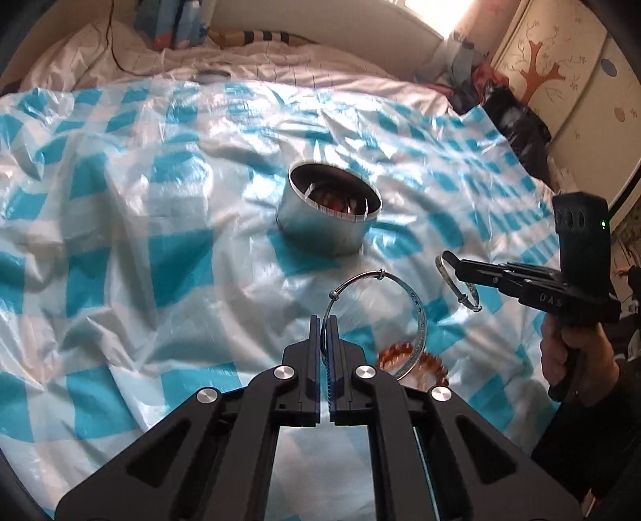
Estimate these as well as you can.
Report the depth value at the tin located at <320, 232>.

0.217 m.

I'd like the distance from the camera to the spot at <141, 116>.

0.275 m.

Depth reading at the spot at <508, 142>?

0.648 m.

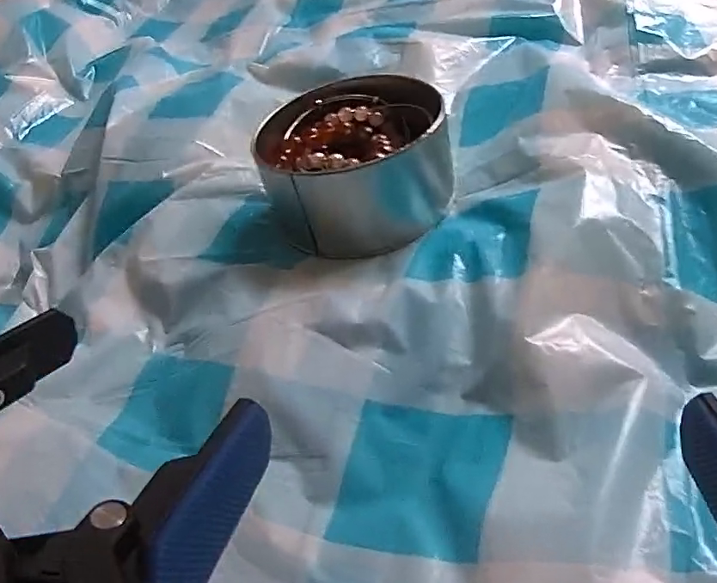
Report the depth value at the beads located at <336, 139>.

0.271 m.

I'd like the distance from the camera to the spot at <369, 489>.

0.174 m.

Depth reading at the spot at <88, 390>?

0.233 m.

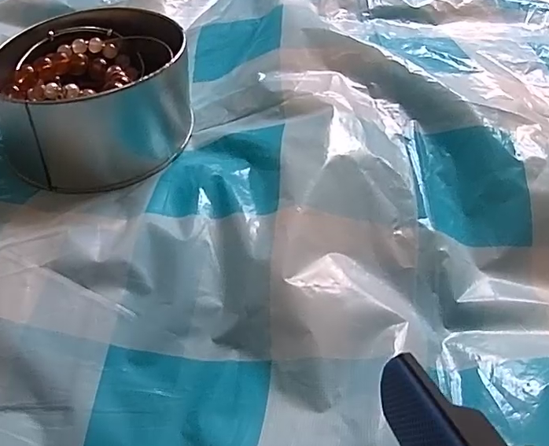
Report the depth value at the spot at <447, 334>.

0.165 m.

I'd like the distance from the camera to the tin located at <96, 129>.

0.187 m.

Depth reading at the sheet located at <341, 253>?

0.174 m.

